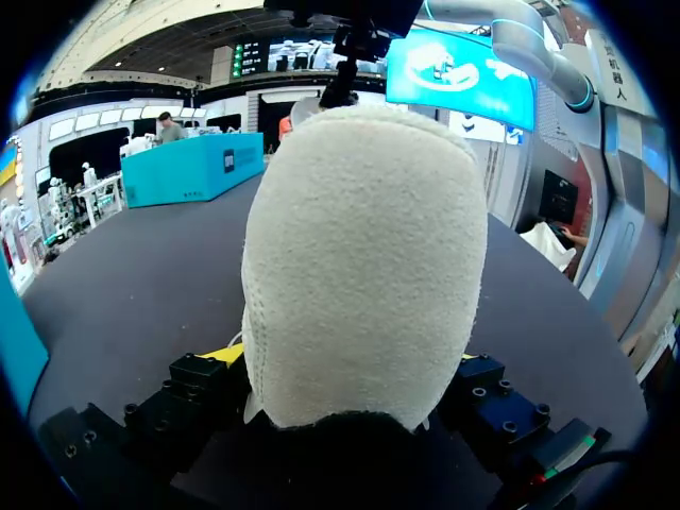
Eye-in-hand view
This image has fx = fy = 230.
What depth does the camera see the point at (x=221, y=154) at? 0.408 m
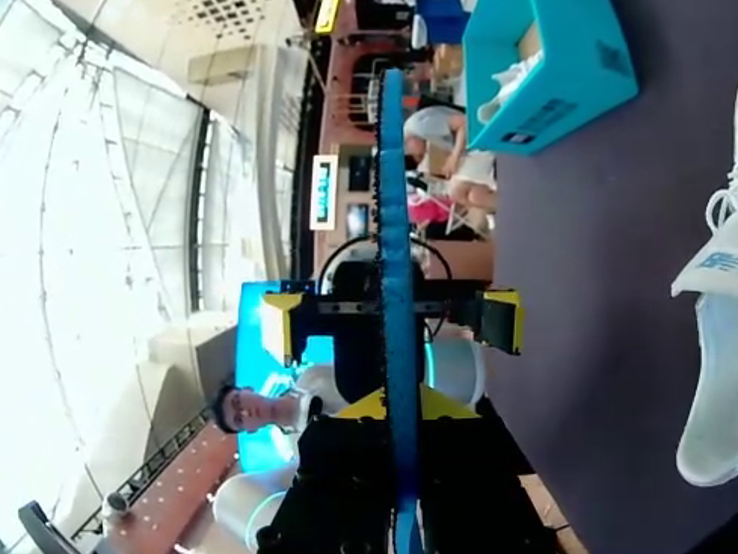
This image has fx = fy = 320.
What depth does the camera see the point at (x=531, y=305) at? 0.598 m
